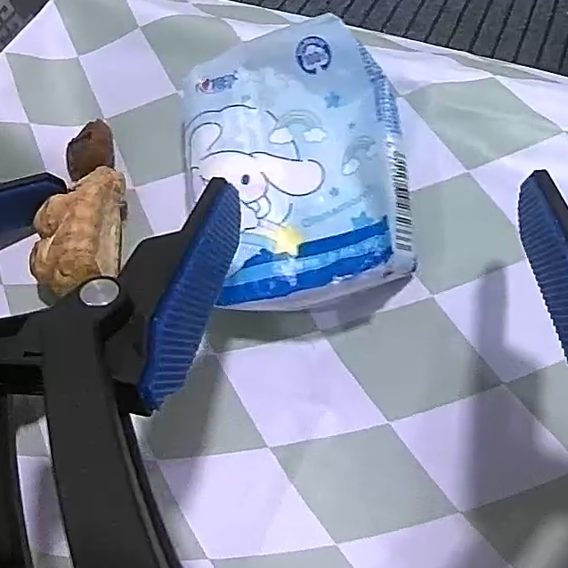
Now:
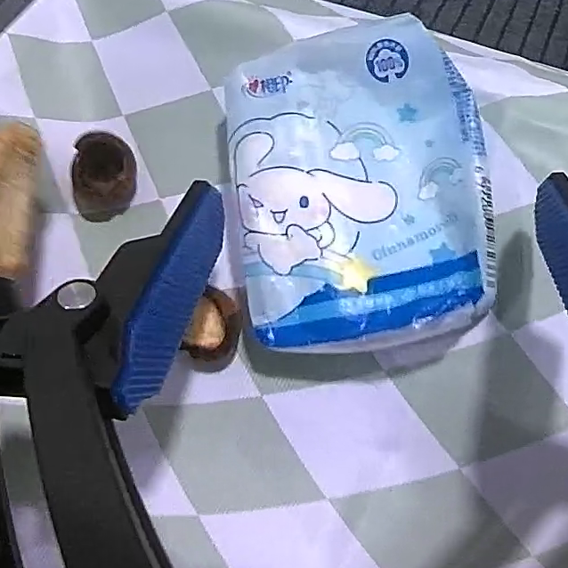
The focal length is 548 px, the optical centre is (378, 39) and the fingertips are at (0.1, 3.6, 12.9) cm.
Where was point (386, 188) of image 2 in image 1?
[315, 165]
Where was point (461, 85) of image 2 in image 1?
[377, 73]
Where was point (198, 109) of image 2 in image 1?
[167, 109]
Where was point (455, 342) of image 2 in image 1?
[381, 302]
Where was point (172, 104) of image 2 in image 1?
[145, 107]
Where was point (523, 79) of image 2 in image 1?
[451, 68]
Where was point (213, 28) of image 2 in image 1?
[178, 39]
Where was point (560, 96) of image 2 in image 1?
[483, 81]
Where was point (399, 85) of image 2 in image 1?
[325, 76]
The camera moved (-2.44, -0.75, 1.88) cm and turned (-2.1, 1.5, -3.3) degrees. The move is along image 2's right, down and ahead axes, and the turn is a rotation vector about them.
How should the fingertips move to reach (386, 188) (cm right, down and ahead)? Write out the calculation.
In image 1: (315, 165)
Lens distortion: small
Corrected for the turn = (315, 165) rotated by (2.1, -1.5, 3.3) degrees = (294, 140)
Disparity in x = 294 - 386 = -92 px
Pixels from centre = 294 - 378 = -84 px
Depth = (focal length * move right - pixels from centre * move ahead) / disparity = (548 * (-2.44) - (-84) * 1.88) / (-92) = (-1337.12 - (-157.92)) / (-92) = -1179.2 / (-92) = 12.8 cm
Right of the camera = (x - centre x) * depth / focal length = (386 - 378) * 12.8 / 548 = 0.2 cm
Down from the camera = (y - centre y) * depth / focal length = (188 - 39) * 12.8 / 548 = 3.5 cm
Offset = (right, down, depth) - fingertips = (0.2, 3.5, 12.8) - (0.1, 3.6, 12.9) = (0.1, -0.1, -0.1) cm
If I closed now, would that point be between the fingertips? yes
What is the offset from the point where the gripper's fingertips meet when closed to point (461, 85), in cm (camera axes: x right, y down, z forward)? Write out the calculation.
In image 1: (377, 73)
Lens distortion: small
Corrected for the turn = (377, 73) rotated by (2.1, -1.5, 3.3) degrees = (361, 52)
Disparity in x = 361 - 461 = -100 px
Pixels from centre = 361 - 378 = -17 px
Depth = (focal length * move right - pixels from centre * move ahead) / disparity = (548 * (-2.44) - (-17) * 1.88) / (-100) = (-1337.12 - (-31.96)) / (-100) = -1305.16 / (-100) = 13.1 cm
Right of the camera = (x - centre x) * depth / focal length = (461 - 378) * 13.1 / 548 = 2.0 cm
Down from the camera = (y - centre y) * depth / focal length = (85 - 39) * 13.1 / 548 = 1.1 cm
Offset = (right, down, depth) - fingertips = (2.0, 1.1, 13.1) - (0.1, 3.6, 12.9) = (1.9, -2.5, 0.2) cm
If I closed now, would that point be between the fingertips? no
